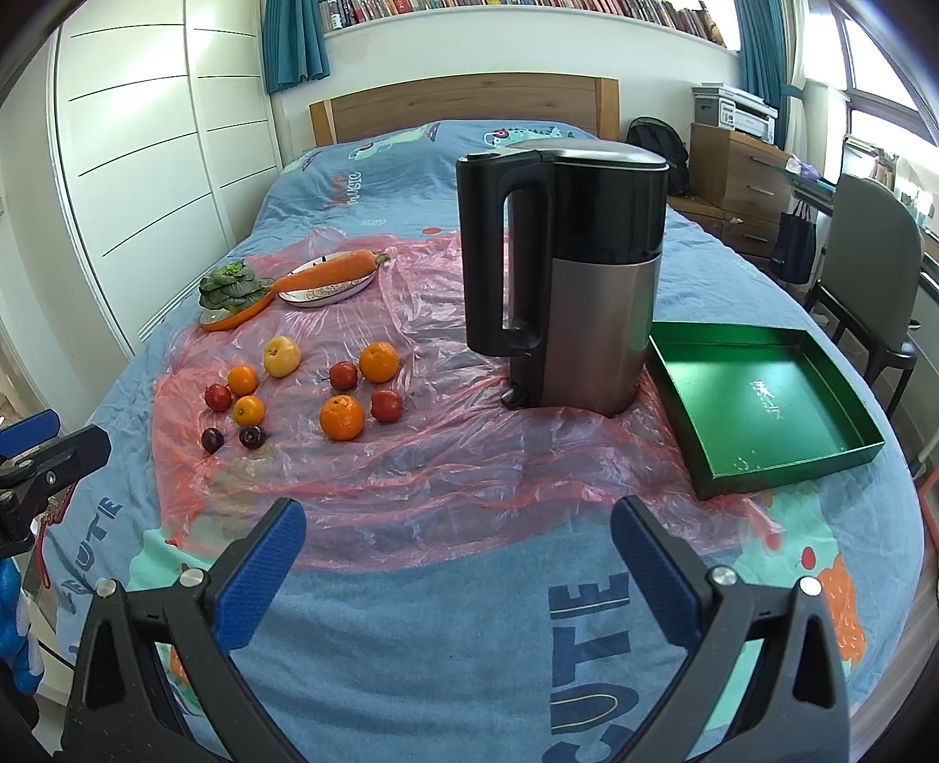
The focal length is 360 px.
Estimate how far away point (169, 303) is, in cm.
96.3
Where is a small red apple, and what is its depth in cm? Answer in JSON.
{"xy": [386, 401], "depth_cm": 34.5}
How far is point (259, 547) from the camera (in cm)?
7.9
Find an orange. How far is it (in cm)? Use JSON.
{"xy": [340, 414], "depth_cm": 33.1}
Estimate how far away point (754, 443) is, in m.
0.267
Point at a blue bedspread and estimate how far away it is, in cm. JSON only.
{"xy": [464, 658], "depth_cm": 18.8}
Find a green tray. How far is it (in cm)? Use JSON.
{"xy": [761, 409], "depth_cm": 29.3}
